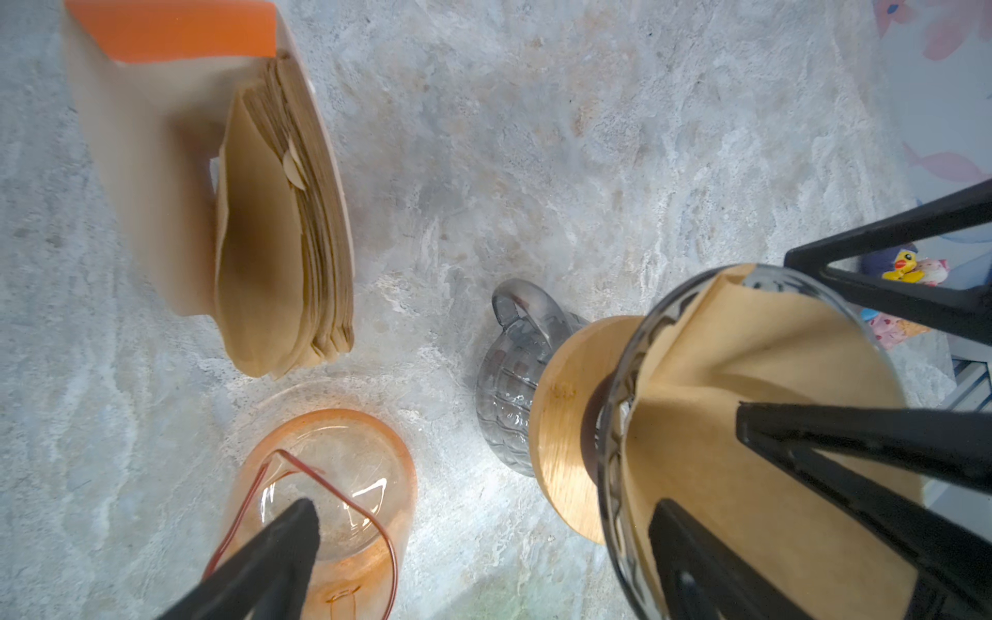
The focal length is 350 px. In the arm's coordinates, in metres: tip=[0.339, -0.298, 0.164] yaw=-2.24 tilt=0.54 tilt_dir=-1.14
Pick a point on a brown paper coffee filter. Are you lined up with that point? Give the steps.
Brown paper coffee filter: pixel (260, 252)
Going straight down, the gripper lands at: (426, 397)
Error right in the picture ~ -0.076 m
Error up in the picture ~ 0.076 m
Picture right, in the arm's axes = (cos(yaw), sin(yaw)) = (cos(-2.24), sin(-2.24)) = (-0.620, -0.784)
Picture up, in the arm's axes = (-sin(yaw), cos(yaw)) = (0.784, -0.620)
Move = error right * picture right + error up * picture up = -0.076 * (-0.620, -0.784) + 0.076 * (0.784, -0.620) = (0.107, 0.012) m
Target = tip + move = (0.339, -0.298) + (0.107, 0.012) = (0.446, -0.286) m
Length of the move = sqrt(0.107**2 + 0.012**2) = 0.108 m
Lined up (within 0.02 m)? 0.108 >= 0.02, so no
